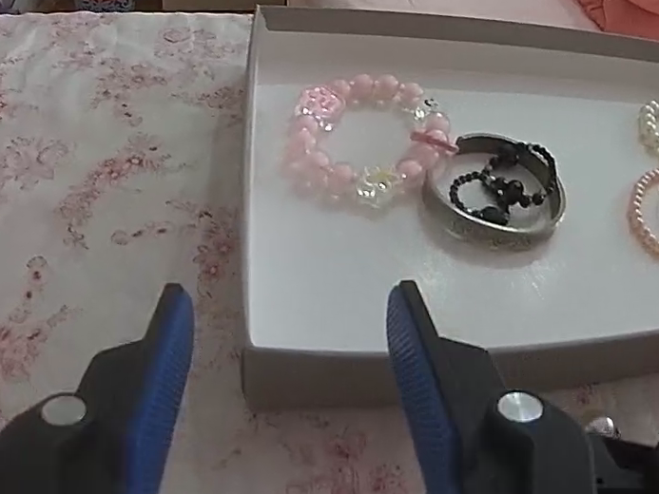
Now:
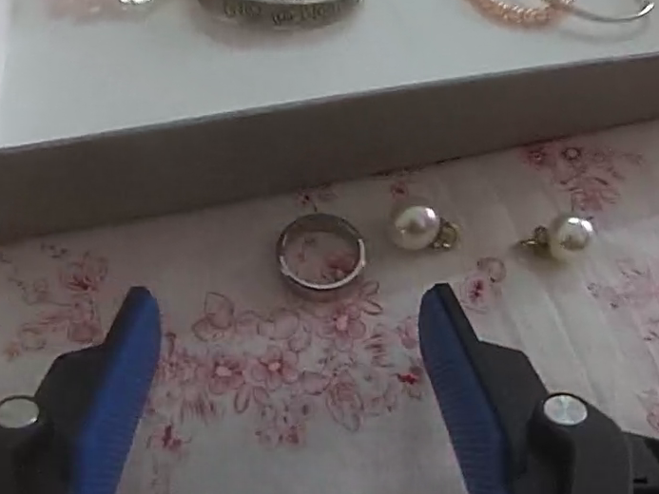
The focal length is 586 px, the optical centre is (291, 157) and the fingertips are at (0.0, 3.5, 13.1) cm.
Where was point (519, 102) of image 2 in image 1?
out of view
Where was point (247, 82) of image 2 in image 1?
[476, 300]
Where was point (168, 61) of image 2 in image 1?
[407, 267]
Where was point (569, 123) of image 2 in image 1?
out of view
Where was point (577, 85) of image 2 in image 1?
out of view
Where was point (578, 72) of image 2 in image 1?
out of view
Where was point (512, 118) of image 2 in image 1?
out of view
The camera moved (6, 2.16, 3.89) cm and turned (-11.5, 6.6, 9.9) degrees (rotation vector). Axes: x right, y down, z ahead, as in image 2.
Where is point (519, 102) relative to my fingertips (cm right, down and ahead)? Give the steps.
In image 1: out of view, so can't triangulate
Estimated depth: about 14.3 cm
Right of the camera: about 5.9 cm
Down from the camera: about -1.4 cm
From the fingertips = (right, down, depth) - fingertips = (5.9, -1.4, 14.3) - (0.0, 3.5, 13.1) = (5.9, -4.9, 1.2) cm
Would the fingertips close on that exact spot? no
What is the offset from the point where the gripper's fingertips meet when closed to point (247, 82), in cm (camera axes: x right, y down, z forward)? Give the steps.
In image 1: (476, 300)
Lens distortion: significant, but it mostly cancels in the depth
Corrected for the turn = (476, 300) rotated by (11.5, -6.6, -9.9) degrees = (412, 151)
Disparity in x = 412 - 247 = 165 px
Pixels from centre = 412 - 291 = 121 px
Depth = (focal length * move right - pixels from centre * move ahead) / disparity = (586 * 6 - 121 * 3.89) / 165 = (3516 - 470.69) / 165 = 3045.31 / 165 = 18.5 cm
Right of the camera = (x - centre x) * depth / focal length = (247 - 291) * 18.5 / 586 = -1.4 cm
Down from the camera = (y - centre y) * depth / focal length = (82 - 157) * 18.5 / 586 = -2.4 cm
From the fingertips = (right, down, depth) - fingertips = (-1.4, -2.4, 18.5) - (0.0, 3.5, 13.1) = (-1.4, -5.9, 5.4) cm
Would the fingertips close on that exact spot? no
